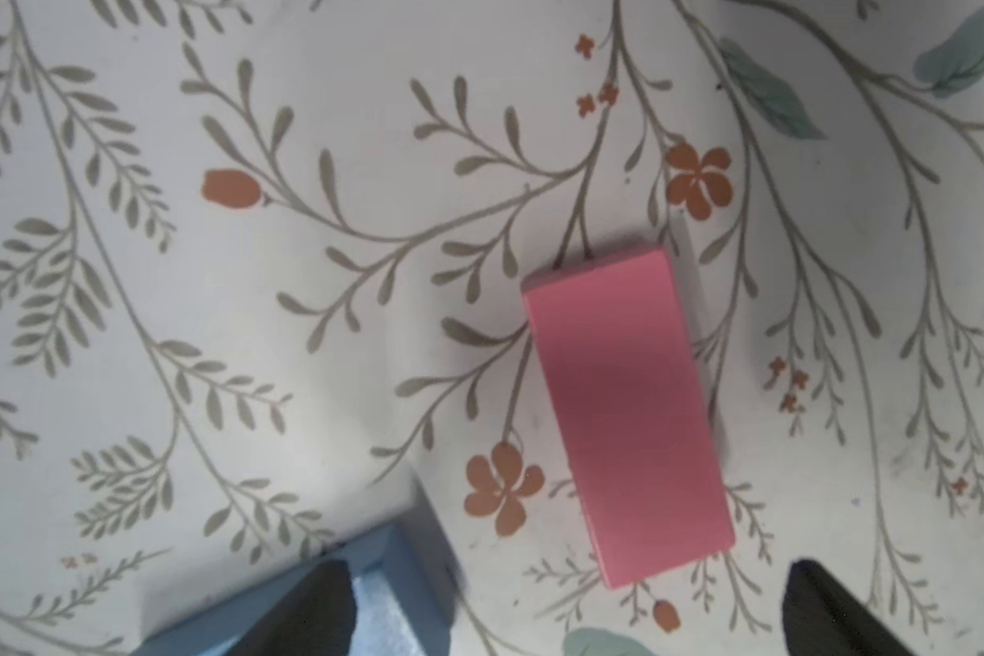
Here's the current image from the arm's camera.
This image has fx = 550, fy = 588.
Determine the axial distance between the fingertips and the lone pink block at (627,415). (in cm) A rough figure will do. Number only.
2
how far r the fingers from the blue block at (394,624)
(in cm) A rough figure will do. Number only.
4
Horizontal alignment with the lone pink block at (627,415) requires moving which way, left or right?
right
